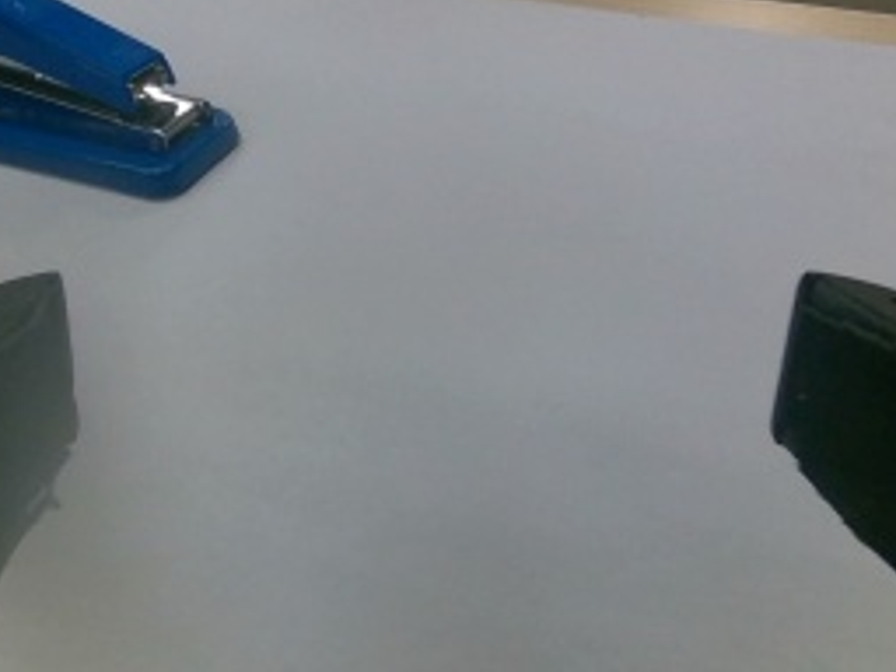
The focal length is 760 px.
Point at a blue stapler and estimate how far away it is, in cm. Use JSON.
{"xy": [40, 96], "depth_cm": 27.1}
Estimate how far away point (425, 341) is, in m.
0.203
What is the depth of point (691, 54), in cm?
33.1
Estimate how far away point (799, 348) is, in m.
0.086
